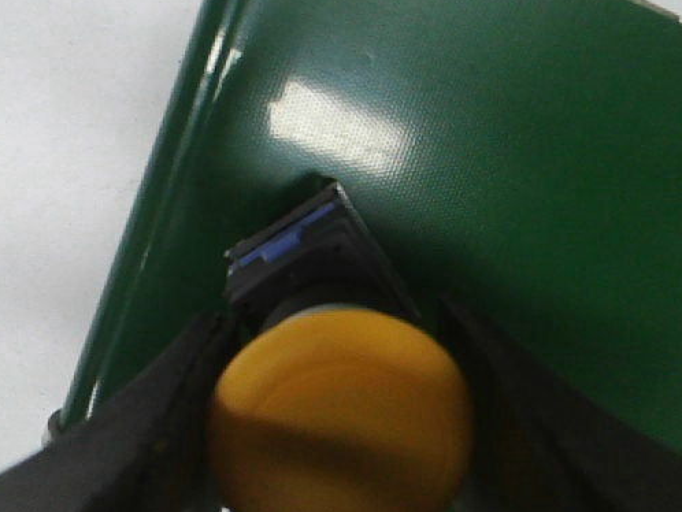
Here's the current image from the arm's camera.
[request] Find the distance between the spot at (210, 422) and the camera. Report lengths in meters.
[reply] Roughly 0.098 m from the viewpoint.
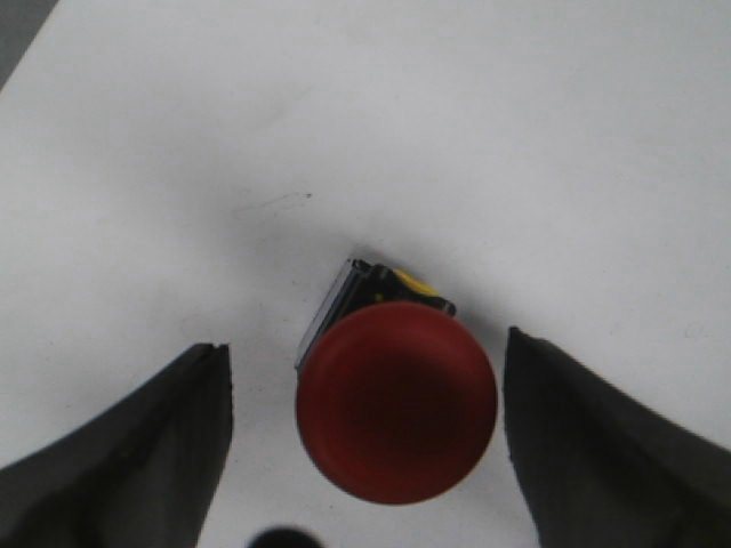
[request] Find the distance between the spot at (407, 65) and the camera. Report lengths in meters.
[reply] Roughly 0.178 m from the viewpoint.
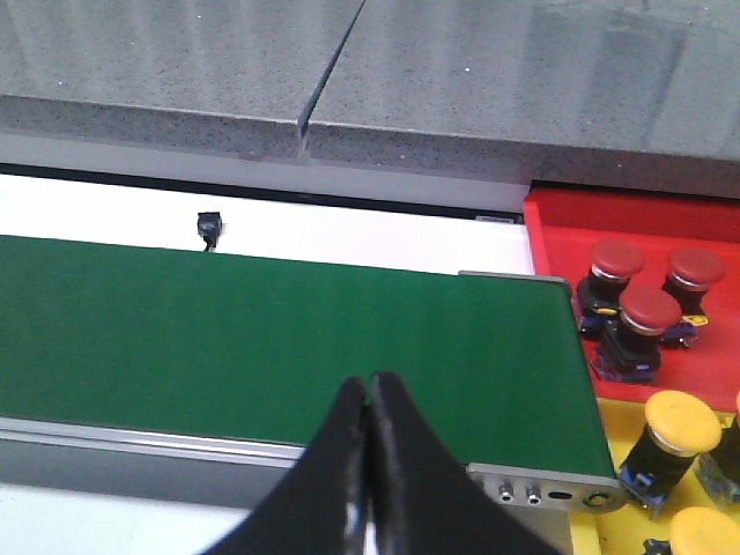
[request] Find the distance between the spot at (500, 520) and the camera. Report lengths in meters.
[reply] Roughly 0.066 m from the viewpoint.
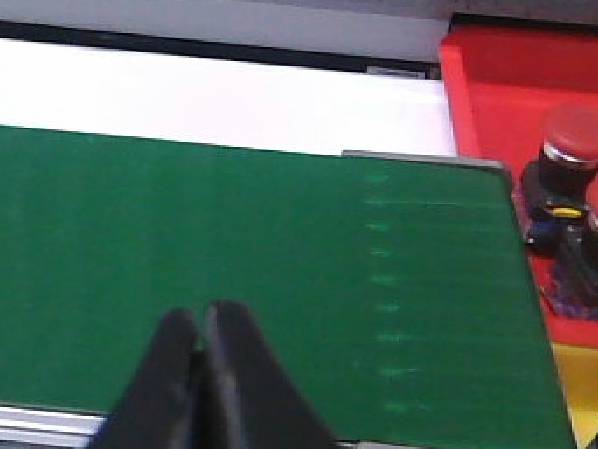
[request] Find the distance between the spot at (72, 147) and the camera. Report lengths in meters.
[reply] Roughly 0.391 m from the viewpoint.
